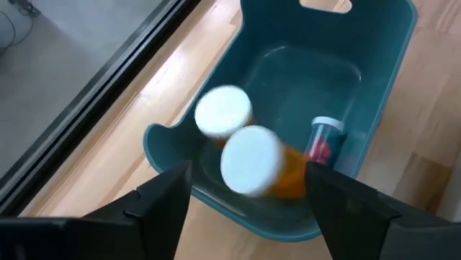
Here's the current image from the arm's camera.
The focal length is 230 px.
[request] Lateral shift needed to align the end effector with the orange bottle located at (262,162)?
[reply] right: 0.8 cm
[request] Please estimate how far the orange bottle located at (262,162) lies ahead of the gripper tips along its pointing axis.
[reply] about 2.8 cm
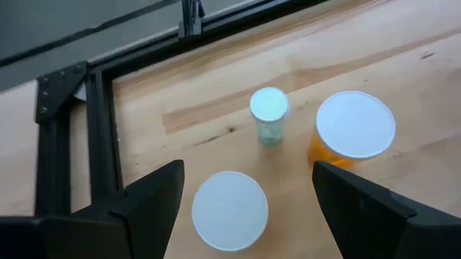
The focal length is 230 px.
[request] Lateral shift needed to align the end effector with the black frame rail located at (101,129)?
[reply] left: 14.4 cm
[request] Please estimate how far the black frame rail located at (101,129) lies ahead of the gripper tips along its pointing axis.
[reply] about 12.5 cm
